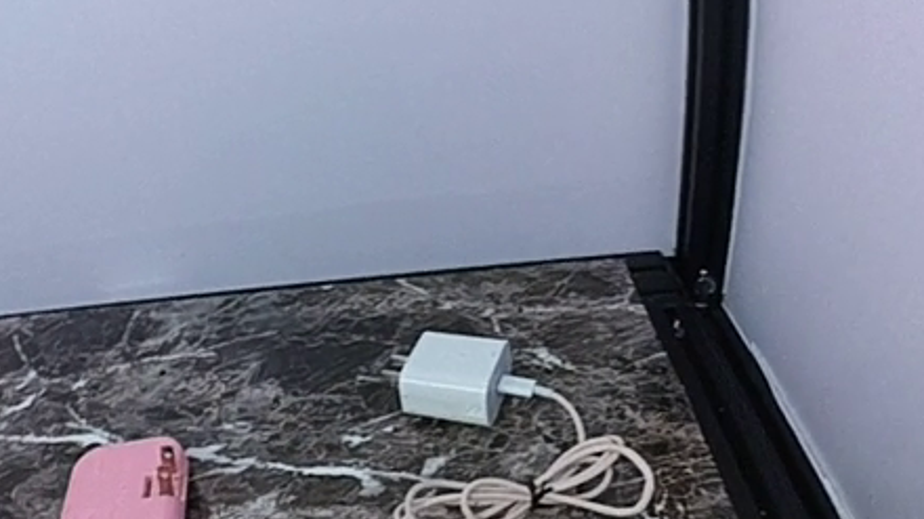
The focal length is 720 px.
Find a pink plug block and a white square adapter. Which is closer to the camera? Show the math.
Pink plug block: at (122, 509), depth ≈ 27.8 cm
White square adapter: at (450, 377), depth ≈ 32.3 cm
Comparison: 27.8 < 32.3
Closer: pink plug block
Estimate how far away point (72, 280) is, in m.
0.48
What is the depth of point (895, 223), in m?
0.26
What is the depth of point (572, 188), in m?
0.46
